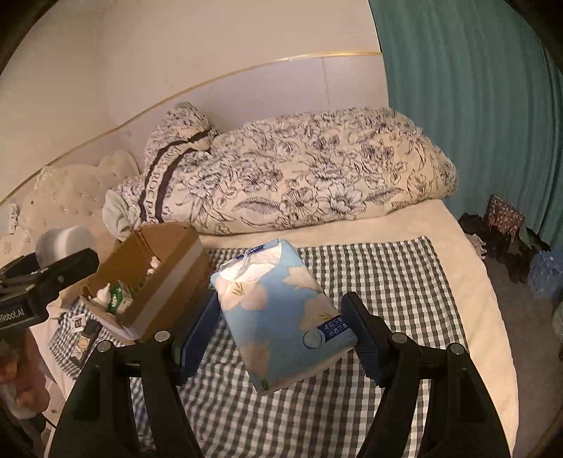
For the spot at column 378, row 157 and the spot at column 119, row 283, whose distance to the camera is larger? the spot at column 378, row 157
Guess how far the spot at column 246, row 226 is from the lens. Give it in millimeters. 615 millimeters
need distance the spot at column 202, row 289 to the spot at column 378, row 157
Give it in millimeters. 597 millimeters
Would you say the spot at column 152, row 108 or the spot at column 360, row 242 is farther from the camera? the spot at column 152, row 108
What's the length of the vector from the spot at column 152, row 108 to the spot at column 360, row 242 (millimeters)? 1664 millimeters
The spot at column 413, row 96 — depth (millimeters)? 864 millimeters
